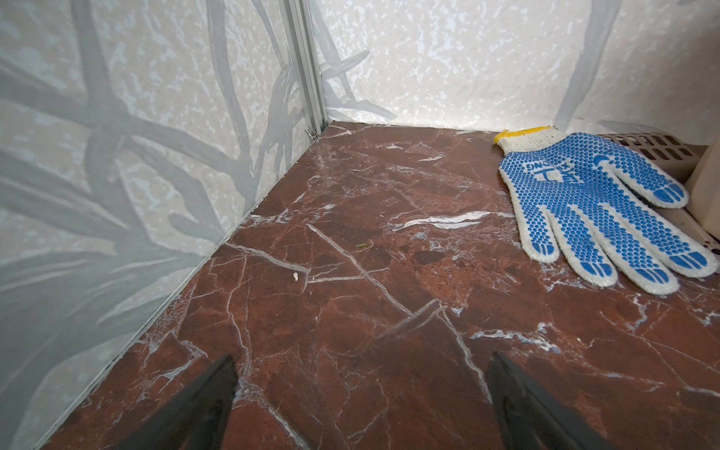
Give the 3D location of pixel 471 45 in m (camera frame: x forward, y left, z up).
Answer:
(0.341, -0.154, 0.227)

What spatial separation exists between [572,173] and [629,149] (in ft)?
0.174

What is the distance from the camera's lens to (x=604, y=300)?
0.185 meters

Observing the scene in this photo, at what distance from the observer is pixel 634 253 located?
0.662ft

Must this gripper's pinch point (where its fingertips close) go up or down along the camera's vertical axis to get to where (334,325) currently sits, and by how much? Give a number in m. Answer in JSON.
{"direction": "down", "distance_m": 0.022}

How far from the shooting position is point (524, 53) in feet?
1.075

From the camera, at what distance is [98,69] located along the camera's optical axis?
0.204 meters

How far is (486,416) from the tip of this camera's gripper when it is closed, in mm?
107

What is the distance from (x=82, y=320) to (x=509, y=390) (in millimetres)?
320

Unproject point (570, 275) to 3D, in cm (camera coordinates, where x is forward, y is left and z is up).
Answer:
(20.1, -17.0, -3.8)

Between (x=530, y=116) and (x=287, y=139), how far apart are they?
380 mm

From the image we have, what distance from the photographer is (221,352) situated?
7.43 inches

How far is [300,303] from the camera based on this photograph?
0.209m

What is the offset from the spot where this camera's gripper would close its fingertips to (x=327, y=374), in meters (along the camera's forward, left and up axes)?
(0.076, 0.020, -0.045)

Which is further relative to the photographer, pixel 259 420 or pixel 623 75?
pixel 623 75

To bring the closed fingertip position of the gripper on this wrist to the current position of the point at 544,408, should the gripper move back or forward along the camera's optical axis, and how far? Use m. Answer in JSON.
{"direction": "back", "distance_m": 0.029}

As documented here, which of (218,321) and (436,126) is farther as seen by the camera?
(436,126)

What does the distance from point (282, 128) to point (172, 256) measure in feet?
0.794

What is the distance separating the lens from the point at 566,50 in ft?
1.023

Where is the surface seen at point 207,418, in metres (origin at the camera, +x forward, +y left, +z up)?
(0.079, 0.047, -0.057)

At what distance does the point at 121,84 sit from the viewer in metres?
0.219

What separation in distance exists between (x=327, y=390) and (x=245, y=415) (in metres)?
0.053

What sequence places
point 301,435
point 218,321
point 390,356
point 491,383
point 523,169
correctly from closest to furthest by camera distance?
1. point 491,383
2. point 301,435
3. point 390,356
4. point 218,321
5. point 523,169

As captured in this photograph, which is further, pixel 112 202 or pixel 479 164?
pixel 479 164

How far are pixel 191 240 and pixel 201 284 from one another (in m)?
0.091

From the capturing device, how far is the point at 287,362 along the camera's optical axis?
7.05 inches

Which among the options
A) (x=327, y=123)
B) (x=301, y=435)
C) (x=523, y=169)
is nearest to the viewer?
(x=301, y=435)
